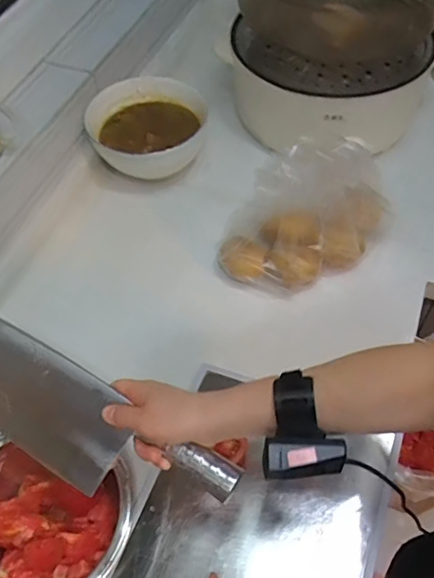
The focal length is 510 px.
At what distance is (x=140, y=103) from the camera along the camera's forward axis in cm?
89.2

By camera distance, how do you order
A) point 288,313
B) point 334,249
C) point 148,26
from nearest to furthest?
point 334,249, point 288,313, point 148,26

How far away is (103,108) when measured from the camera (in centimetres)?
87.4

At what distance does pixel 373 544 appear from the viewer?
1.708 ft

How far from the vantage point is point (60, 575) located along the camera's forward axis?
0.521 metres

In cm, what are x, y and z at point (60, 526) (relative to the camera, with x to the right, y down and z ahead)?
(-16.9, 25.8, 54.3)

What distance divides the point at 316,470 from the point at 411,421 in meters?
0.088

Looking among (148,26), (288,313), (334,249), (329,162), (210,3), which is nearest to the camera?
(329,162)

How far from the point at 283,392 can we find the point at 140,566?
26.9 centimetres

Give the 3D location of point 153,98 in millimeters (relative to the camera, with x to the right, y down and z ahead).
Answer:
(-103, -312, 889)

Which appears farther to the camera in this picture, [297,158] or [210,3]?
[210,3]

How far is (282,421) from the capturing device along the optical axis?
0.423 m

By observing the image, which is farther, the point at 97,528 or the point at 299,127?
the point at 299,127

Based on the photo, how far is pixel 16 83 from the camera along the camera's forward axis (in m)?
0.806

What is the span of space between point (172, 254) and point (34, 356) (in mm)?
356

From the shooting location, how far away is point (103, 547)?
53.6 centimetres

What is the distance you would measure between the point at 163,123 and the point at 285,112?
0.691ft

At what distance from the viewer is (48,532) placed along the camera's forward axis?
0.530 metres

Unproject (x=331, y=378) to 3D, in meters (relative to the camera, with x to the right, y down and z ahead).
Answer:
(0.098, 0.076, 0.423)

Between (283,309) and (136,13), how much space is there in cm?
57.6

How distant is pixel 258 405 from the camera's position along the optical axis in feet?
1.426

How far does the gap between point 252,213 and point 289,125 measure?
0.692 ft

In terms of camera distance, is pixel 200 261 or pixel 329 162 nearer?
pixel 329 162
